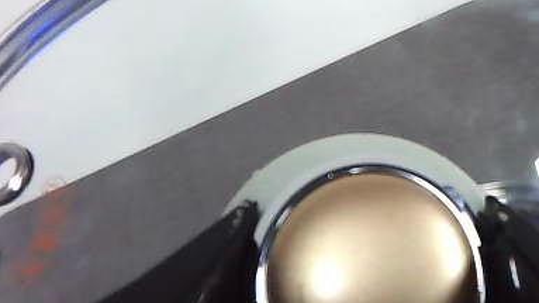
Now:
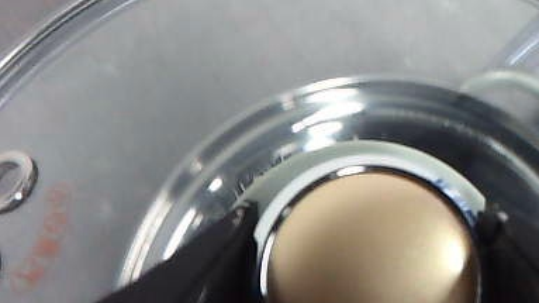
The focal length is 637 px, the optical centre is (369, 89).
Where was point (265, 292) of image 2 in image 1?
moved
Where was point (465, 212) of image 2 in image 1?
moved
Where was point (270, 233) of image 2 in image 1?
moved
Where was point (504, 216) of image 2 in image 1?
on the gripper
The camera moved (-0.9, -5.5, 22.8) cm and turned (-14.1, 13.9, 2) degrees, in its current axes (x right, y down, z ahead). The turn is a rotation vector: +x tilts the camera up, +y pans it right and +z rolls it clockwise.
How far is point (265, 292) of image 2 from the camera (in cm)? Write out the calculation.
In image 1: it moved, so can't triangulate
Depth by eye: about 10.8 cm
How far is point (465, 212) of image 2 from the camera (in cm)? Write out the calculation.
In image 1: it moved, so can't triangulate
Depth by eye: about 11.2 cm
